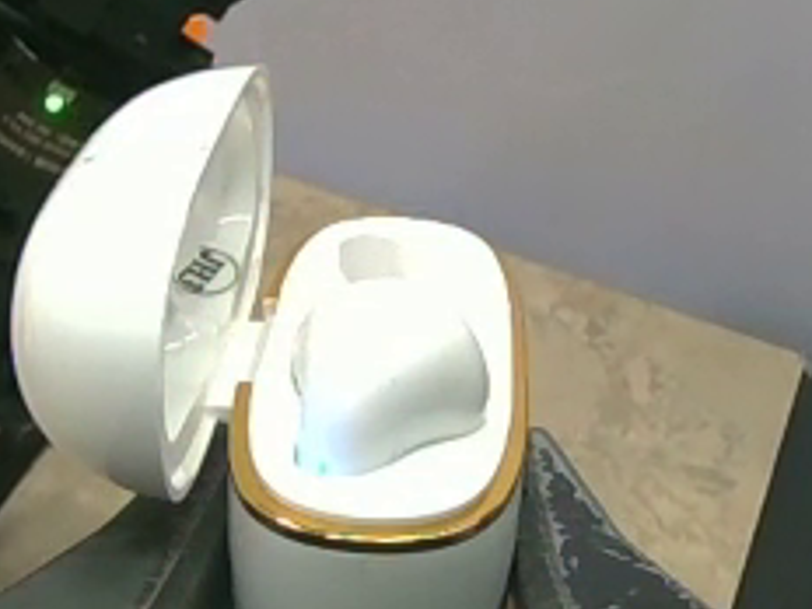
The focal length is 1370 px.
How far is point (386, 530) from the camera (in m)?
0.094
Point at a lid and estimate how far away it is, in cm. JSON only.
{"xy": [145, 243], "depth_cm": 9.9}
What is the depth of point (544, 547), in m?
0.104
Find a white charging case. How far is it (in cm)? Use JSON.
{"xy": [145, 337], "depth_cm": 9.5}
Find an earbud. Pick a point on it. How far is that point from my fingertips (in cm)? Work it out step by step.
Where the fingertips would meet: at (384, 460), depth: about 14.8 cm
Earbud: at (393, 379), depth: about 10.0 cm
Forward = object depth - fingertip depth = 10.0 - 14.8 = -4.8 cm
Right of the fingertips: about 0.3 cm
Down from the fingertips: about -1.4 cm
Straight-line distance = sqrt(forward^2 + right^2 + down^2) = sqrt((-4.8)^2 + 0.3^2 + (-1.4)^2) = 5.0 cm
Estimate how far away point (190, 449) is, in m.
0.108
